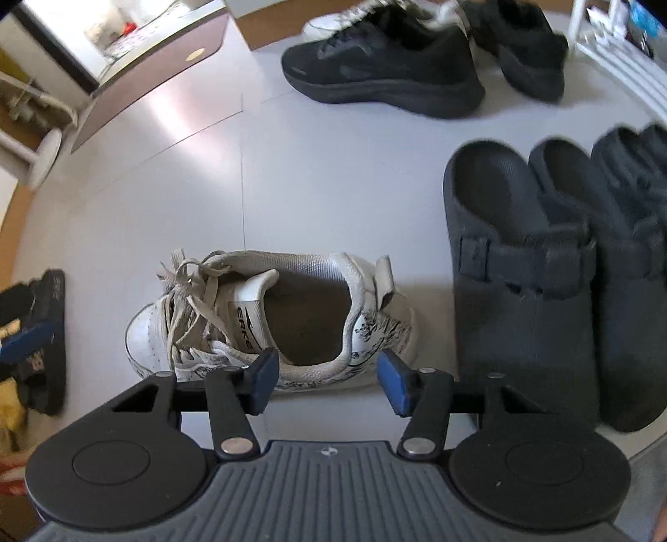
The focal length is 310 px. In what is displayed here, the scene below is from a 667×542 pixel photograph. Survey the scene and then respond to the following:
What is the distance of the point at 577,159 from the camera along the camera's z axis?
22.9 cm

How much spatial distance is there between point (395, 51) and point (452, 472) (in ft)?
1.174

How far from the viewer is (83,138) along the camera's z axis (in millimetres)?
630

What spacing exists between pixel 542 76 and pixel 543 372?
1.197 feet

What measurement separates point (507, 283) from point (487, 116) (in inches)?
9.98

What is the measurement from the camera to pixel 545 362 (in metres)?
0.165

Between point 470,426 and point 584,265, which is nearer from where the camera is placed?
point 584,265

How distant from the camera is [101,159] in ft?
1.723

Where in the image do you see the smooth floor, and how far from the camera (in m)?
[316, 179], 0.332 m

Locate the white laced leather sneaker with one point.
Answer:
[267,316]

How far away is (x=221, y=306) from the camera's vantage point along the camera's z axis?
0.553 ft

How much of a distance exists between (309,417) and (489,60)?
0.539m

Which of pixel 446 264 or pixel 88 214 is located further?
pixel 88 214

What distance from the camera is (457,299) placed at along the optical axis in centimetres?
22.6

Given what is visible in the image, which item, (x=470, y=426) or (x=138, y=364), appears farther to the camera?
(x=138, y=364)

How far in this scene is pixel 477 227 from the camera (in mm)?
196

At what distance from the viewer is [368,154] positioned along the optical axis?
0.325m

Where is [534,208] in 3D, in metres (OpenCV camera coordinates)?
(0.180, -0.066, 0.225)

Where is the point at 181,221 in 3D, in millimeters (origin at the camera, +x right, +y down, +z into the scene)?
(-195, -81, 368)
